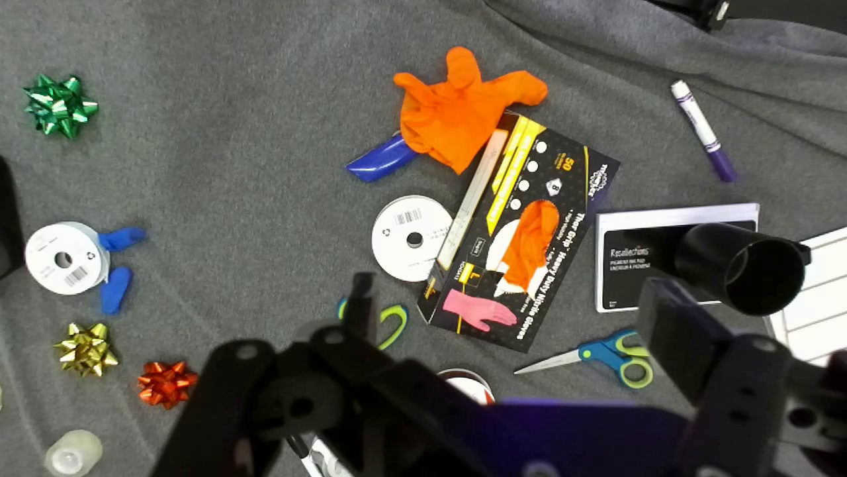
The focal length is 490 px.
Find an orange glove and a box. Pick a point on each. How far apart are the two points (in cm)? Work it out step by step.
Orange glove: pixel (525, 257), depth ≈ 53.0 cm
Box: pixel (536, 167), depth ≈ 50.6 cm
Gap in the image plane ≈ 9.4 cm
Depth gap = 53.0 − 50.6 = 2.4 cm
Distance = √(gap in the image plane² + depth gap²) = √(9.4² + 2.4²) = 9.7 cm
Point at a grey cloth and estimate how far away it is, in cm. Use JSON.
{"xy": [242, 88], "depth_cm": 54.0}
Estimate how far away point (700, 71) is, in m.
0.547
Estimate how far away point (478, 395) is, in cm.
61.6
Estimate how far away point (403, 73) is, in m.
0.543
